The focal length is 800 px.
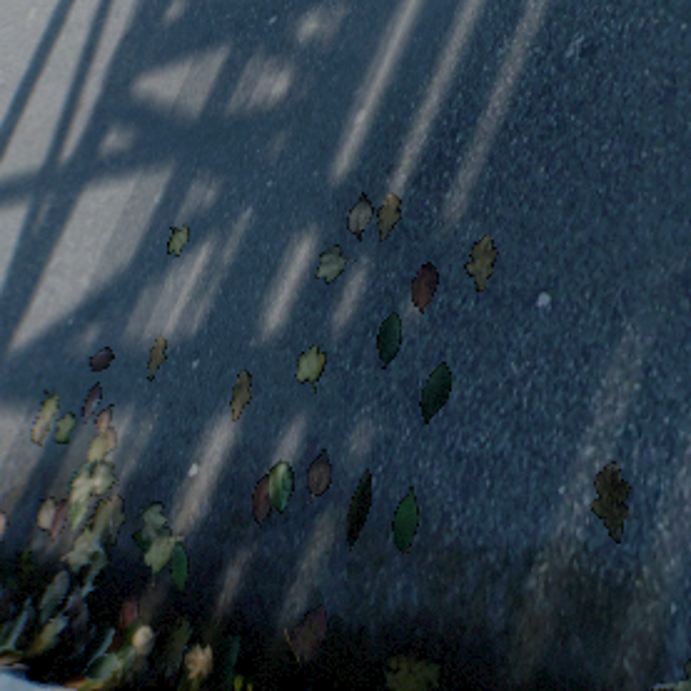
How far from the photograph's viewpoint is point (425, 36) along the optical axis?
122 inches

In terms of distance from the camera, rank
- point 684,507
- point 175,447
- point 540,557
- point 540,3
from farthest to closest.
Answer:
1. point 175,447
2. point 540,3
3. point 540,557
4. point 684,507

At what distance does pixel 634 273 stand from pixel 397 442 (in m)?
0.94

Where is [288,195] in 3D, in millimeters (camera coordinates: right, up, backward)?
(-207, 632, -3402)

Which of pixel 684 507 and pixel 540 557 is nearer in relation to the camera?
pixel 684 507

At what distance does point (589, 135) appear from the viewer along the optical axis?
7.93 ft

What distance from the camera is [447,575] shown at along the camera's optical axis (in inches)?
92.6

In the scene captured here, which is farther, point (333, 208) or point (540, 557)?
point (333, 208)

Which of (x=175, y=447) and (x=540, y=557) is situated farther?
(x=175, y=447)

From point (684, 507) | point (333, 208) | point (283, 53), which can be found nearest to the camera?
point (684, 507)

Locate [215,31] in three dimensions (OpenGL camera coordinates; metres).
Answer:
(-0.63, 1.63, -4.23)

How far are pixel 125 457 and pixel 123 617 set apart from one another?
64 cm

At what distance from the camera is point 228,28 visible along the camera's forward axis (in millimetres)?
4154

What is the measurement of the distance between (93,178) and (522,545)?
3344 mm

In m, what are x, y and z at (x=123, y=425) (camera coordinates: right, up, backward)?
(-0.89, -0.32, -3.71)

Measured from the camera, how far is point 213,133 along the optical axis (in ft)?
12.9

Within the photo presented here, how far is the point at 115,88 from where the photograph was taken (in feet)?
15.7

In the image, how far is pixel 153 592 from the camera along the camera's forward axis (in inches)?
128

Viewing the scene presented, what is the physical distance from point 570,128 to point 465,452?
110 cm

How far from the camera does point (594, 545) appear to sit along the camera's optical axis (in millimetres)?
2054

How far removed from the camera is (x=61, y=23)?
5.62m

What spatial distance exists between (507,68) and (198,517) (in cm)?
201

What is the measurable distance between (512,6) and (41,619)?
10.1 feet
